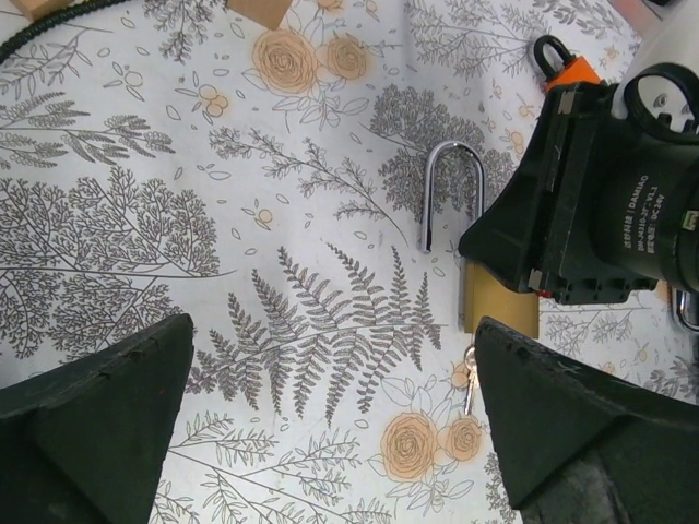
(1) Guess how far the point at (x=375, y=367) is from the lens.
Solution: About 27.6 cm
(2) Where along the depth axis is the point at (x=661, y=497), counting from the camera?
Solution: About 6.4 cm
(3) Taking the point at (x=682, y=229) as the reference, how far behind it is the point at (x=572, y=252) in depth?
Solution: About 3.7 cm
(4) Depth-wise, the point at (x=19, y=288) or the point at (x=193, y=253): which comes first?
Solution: The point at (x=19, y=288)
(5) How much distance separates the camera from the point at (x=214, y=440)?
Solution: About 23.1 cm
